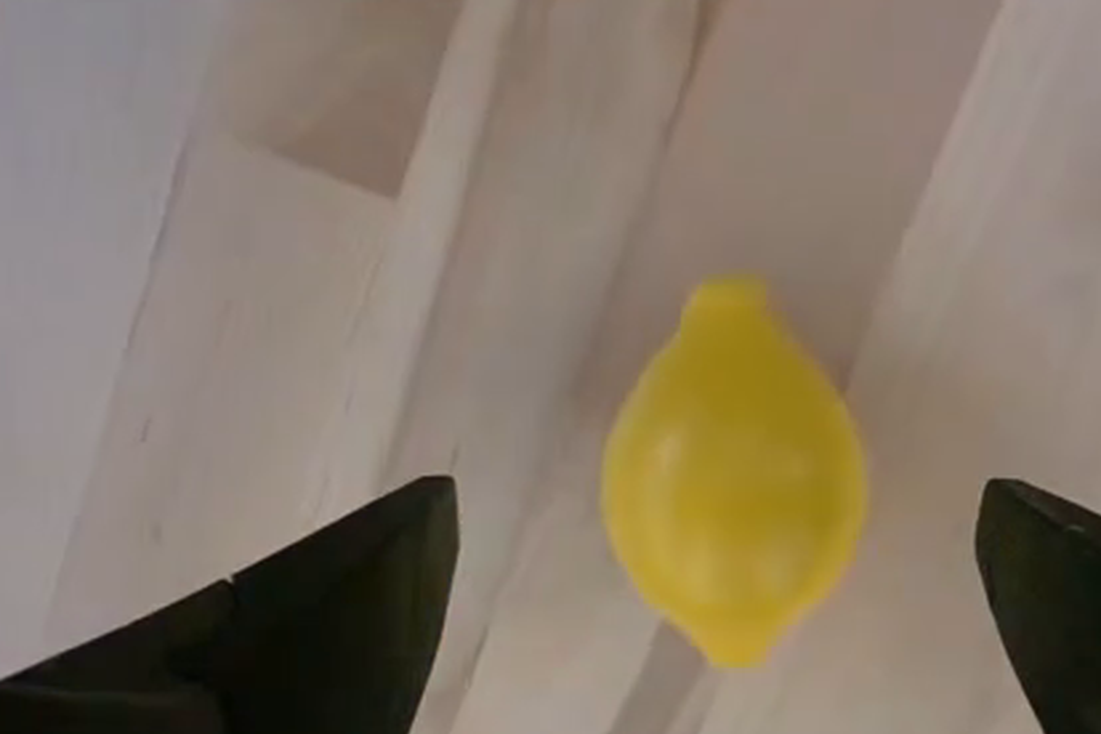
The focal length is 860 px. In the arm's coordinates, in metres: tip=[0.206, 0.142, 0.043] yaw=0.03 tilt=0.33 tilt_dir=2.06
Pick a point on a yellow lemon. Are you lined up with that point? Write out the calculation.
Yellow lemon: pixel (735, 488)
Where the gripper would land: (731, 495)
Gap right in the image ≈ 0.000 m
Gap up in the image ≈ 0.001 m
Image right, in the arm's axes = (cos(yaw), sin(yaw)) = (cos(0.03), sin(0.03)) = (1.000, 0.030)
Image up, in the arm's axes = (-sin(yaw), cos(yaw)) = (-0.030, 1.000)
Move = gap right · image right + gap up · image up = 0.000 · (1.000, 0.030) + 0.001 · (-0.030, 1.000) = (0.000, 0.001) m
Target = tip + move = (0.206, 0.142) + (0.000, 0.001) = (0.206, 0.143) m
Distance to move = √(0.000² + 0.001²) = 0.001 m
Lined up (within 0.02 m)? 0.001 < 0.02, so yes
